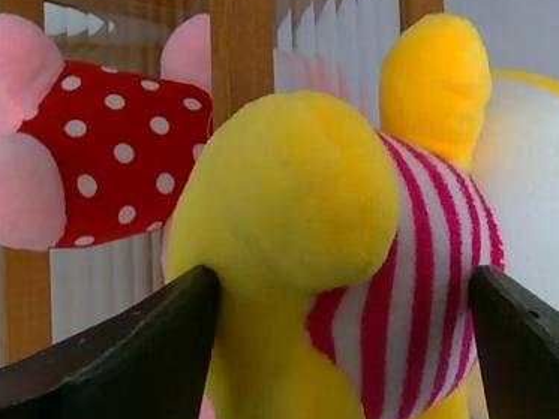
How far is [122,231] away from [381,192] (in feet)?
0.51

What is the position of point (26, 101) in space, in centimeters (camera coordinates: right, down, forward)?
(-9.6, -4.2, 23.8)

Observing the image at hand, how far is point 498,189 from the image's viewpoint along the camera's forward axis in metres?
0.16

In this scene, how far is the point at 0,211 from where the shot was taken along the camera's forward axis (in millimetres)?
215

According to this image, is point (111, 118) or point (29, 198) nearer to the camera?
point (29, 198)

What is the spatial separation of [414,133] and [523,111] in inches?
1.50

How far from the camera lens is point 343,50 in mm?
218

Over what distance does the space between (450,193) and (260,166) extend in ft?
0.16

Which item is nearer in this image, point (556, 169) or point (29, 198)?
point (556, 169)

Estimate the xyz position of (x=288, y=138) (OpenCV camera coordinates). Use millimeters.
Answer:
(2, -14, 119)

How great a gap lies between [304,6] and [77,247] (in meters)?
0.13

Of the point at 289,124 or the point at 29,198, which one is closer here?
the point at 289,124

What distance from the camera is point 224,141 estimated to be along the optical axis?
132 mm

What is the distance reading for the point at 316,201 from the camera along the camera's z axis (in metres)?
0.11

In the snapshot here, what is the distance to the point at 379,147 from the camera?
12.3 centimetres

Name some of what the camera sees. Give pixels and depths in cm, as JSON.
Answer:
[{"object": "held toy", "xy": [388, 268], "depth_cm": 12.5}, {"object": "wooden post", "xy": [240, 30], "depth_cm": 18.8}]

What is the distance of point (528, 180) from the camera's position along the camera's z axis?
0.16m

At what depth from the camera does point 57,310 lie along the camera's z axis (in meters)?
0.29
